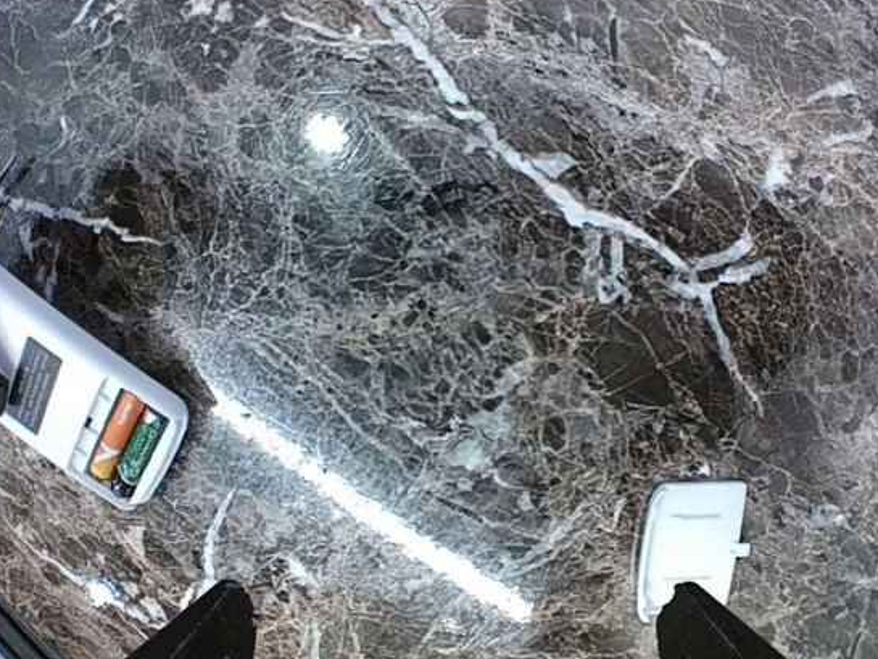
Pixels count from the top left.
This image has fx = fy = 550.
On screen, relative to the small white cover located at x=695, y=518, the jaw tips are lower.
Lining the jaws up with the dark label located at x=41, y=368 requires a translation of 5.9 in left and 0.3 in up.
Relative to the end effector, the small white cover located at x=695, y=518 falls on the right.
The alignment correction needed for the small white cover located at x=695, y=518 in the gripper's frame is 3.1 in right and 1.4 in down.
